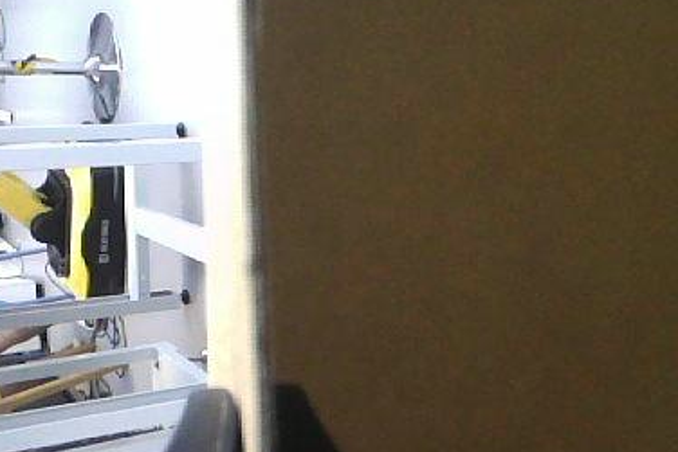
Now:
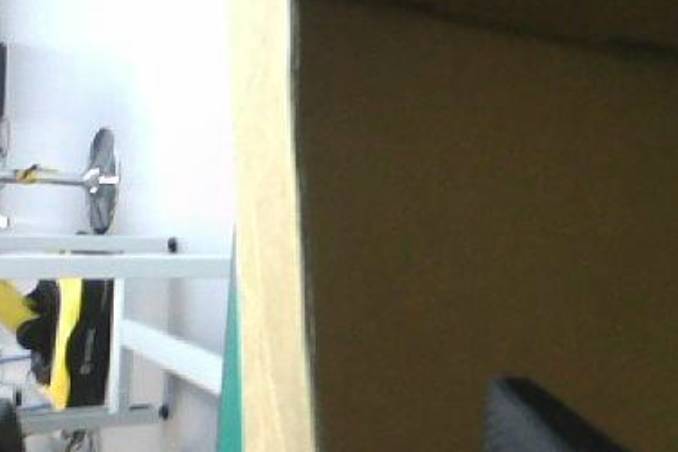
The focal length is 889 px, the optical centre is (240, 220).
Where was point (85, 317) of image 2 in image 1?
[98, 207]
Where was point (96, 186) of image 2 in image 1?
[98, 74]
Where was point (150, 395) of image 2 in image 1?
[170, 281]
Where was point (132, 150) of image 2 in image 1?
[131, 35]
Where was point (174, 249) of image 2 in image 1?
[183, 134]
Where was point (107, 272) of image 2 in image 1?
[115, 160]
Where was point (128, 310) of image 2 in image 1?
[141, 198]
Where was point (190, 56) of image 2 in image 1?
out of view
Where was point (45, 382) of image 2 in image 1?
[65, 273]
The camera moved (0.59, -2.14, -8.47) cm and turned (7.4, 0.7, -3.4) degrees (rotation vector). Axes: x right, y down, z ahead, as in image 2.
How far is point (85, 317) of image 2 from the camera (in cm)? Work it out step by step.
Same point in image 1: (98, 207)
Lens distortion: small
With the camera's turn undone = (98, 207) rotated by (-7.4, -0.7, 3.4) degrees = (84, 313)
Disparity in y = 313 - 317 = -4 px, too small to triangulate
Estimated depth ≈ 353.7 cm
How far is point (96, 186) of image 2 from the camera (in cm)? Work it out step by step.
Same point in image 1: (98, 74)
Lens distortion: small
With the camera's turn undone = (98, 74) rotated by (-7.4, -0.7, 3.4) degrees = (94, 182)
Disparity in y = 182 - 186 = -4 px, too small to triangulate
Estimated depth ≈ 375.7 cm
